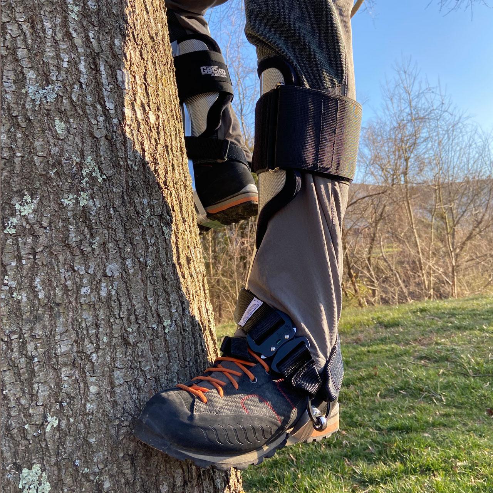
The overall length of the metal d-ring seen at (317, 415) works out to 2 in.
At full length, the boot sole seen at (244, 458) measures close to 11 in.
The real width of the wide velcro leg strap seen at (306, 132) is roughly 5 in.
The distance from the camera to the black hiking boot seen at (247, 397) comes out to 36 in.
